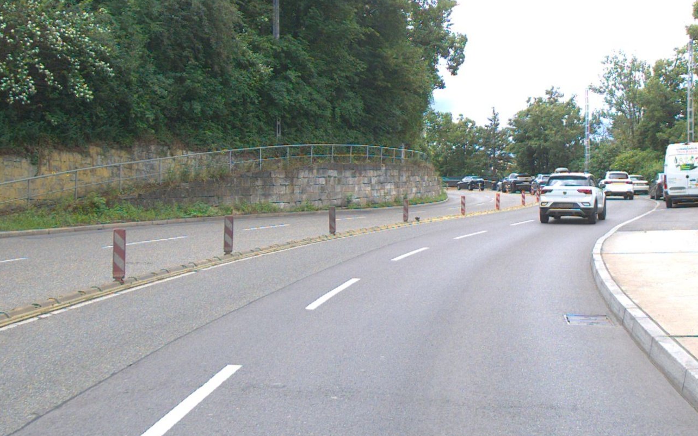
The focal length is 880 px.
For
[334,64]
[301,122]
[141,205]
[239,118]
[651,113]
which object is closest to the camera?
[141,205]

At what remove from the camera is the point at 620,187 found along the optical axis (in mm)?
50930

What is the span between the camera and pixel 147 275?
43.1 ft

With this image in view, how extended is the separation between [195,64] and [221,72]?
3.75m

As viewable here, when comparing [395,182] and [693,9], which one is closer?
[395,182]

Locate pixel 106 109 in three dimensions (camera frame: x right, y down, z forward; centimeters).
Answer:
(-738, -317, 2712)

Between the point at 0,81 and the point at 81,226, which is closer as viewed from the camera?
the point at 81,226

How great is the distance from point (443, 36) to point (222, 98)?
83.7 feet

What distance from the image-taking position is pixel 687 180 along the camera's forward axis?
36.0 meters

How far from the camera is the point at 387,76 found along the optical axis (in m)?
45.0

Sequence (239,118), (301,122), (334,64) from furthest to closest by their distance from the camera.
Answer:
(334,64) > (301,122) > (239,118)

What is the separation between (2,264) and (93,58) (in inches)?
483

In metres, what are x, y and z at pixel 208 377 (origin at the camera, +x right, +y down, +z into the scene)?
(-1.06, 1.15, 6.81)

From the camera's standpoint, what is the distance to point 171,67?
30614 millimetres

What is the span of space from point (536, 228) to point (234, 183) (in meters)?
11.2

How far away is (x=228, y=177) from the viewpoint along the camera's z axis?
101ft

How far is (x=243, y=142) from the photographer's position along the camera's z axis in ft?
115

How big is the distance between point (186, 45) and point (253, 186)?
5.38 m

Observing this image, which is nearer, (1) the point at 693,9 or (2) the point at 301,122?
(2) the point at 301,122

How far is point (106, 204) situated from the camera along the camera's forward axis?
81.5 feet

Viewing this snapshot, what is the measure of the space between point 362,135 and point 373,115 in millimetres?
1552

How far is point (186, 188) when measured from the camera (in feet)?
93.9

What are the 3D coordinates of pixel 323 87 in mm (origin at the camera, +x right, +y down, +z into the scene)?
(-1113, -5573, 39201)
